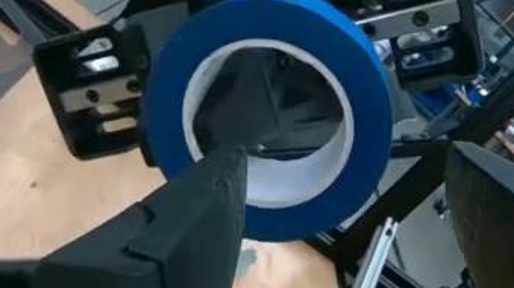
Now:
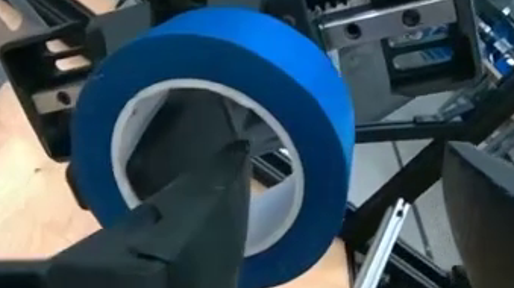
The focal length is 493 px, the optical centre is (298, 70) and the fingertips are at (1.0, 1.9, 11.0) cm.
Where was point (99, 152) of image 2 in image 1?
[169, 111]
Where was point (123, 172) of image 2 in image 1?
[191, 126]
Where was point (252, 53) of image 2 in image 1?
[316, 15]
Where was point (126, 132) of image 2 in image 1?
[197, 89]
